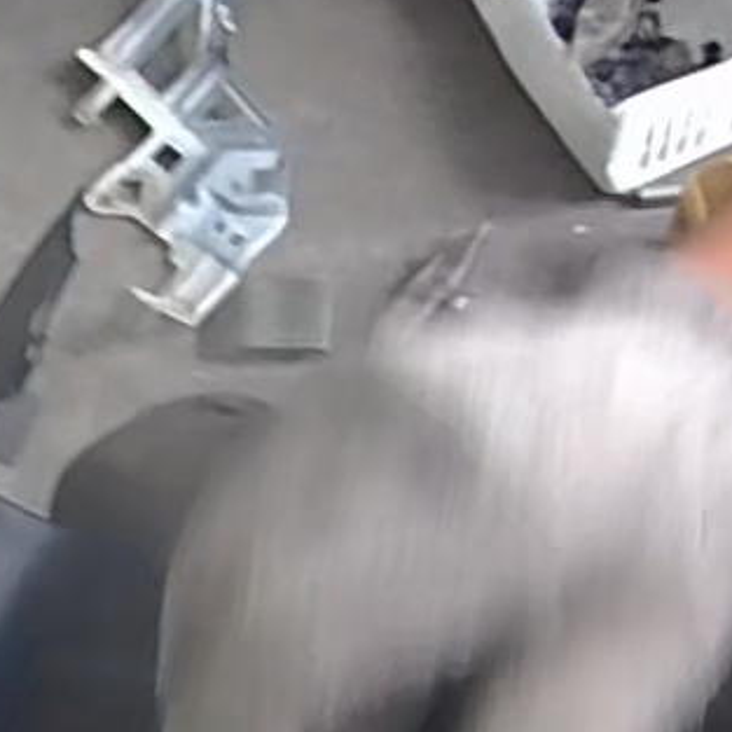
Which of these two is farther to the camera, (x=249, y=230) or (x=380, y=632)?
(x=249, y=230)

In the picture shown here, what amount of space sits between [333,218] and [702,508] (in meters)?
0.760

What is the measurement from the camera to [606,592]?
0.756 feet

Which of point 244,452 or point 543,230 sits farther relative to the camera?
point 543,230

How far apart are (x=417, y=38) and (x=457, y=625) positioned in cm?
93.0

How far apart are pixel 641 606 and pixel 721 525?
0.029 meters

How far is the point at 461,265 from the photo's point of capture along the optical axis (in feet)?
3.159

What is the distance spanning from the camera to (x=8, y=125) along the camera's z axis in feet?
3.474

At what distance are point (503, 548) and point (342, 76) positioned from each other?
2.902ft

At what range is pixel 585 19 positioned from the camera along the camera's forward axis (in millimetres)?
1059

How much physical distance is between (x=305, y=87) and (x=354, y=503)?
85.8cm

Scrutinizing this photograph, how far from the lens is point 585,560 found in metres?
0.229

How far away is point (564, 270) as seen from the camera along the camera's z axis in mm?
971

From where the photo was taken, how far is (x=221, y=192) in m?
0.983

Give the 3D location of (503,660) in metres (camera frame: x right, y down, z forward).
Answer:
(0.023, 0.049, 0.224)

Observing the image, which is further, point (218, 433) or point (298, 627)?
point (218, 433)

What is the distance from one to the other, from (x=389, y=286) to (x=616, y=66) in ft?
0.878

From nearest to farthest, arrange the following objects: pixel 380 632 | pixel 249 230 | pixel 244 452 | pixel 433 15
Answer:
1. pixel 380 632
2. pixel 244 452
3. pixel 249 230
4. pixel 433 15

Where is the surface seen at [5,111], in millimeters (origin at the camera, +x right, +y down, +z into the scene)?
(-295, -208, 1062)

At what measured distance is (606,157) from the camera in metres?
0.983

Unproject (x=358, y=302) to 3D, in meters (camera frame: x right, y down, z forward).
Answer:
(-0.005, -0.047, 0.975)

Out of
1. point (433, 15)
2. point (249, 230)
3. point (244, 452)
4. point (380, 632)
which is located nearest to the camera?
point (380, 632)

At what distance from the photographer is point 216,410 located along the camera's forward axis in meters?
0.516
